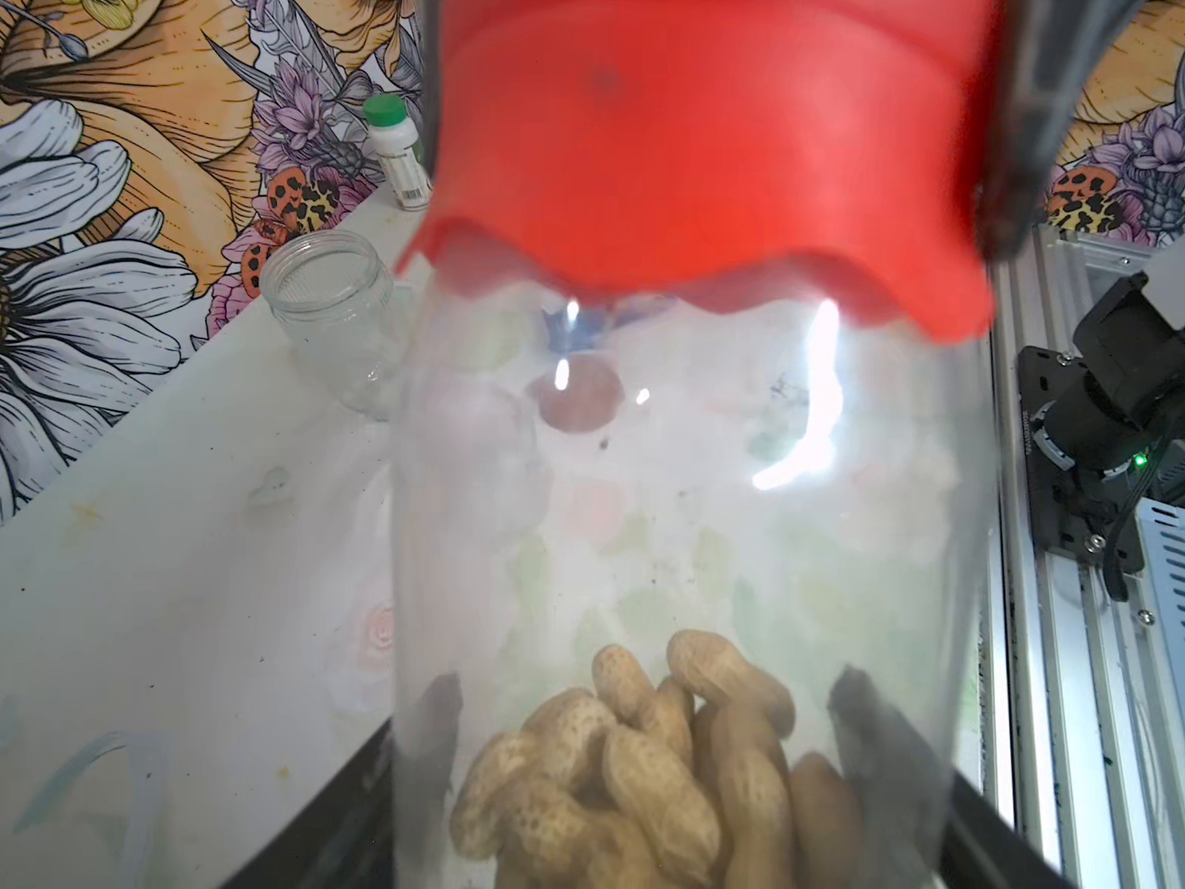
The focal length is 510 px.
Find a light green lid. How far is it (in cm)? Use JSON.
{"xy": [386, 112], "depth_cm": 54.8}
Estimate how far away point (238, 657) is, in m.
0.341
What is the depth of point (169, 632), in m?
0.350
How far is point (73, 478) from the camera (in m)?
0.417
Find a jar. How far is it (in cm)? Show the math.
Pixel: (335, 302)
Edges: (297, 356), (396, 292)
Apparent size = √((396 − 297)² + (356 − 292)²) = 118 px
Real size ≈ 8.2 cm
Depth = focal length × real size ÷ apparent size = 510 × 8.2 ÷ 118 = 35.4 cm
